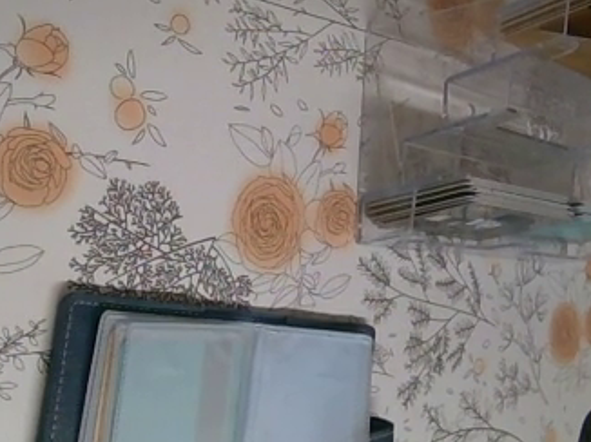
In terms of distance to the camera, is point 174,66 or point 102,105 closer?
point 102,105

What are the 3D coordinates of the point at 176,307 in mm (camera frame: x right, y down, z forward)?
(-44, 31, 258)

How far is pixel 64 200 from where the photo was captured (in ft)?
0.766

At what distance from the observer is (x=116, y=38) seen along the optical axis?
0.808 ft

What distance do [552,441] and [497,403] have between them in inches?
2.76

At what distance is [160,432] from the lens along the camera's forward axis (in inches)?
9.80

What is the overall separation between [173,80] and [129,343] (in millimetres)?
99

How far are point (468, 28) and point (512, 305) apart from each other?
161 mm

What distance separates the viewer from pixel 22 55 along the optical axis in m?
0.222

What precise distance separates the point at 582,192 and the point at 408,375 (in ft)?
0.423

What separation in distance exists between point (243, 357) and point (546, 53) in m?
0.173

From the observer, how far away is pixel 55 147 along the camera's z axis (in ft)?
0.756

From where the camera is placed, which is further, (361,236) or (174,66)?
(361,236)

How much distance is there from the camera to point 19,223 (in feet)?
0.730

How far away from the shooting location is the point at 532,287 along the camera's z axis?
1.456 feet

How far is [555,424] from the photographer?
1.517ft

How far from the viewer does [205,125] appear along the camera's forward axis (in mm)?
274

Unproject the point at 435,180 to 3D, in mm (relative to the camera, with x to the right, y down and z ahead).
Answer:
(59, -18, 309)

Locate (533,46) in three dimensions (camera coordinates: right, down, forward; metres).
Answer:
(0.096, -0.072, 0.296)

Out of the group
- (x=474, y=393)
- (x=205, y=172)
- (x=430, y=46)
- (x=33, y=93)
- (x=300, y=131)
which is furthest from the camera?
(x=474, y=393)

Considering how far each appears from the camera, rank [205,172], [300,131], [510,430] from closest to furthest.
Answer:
1. [205,172]
2. [300,131]
3. [510,430]

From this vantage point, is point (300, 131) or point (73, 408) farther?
point (300, 131)
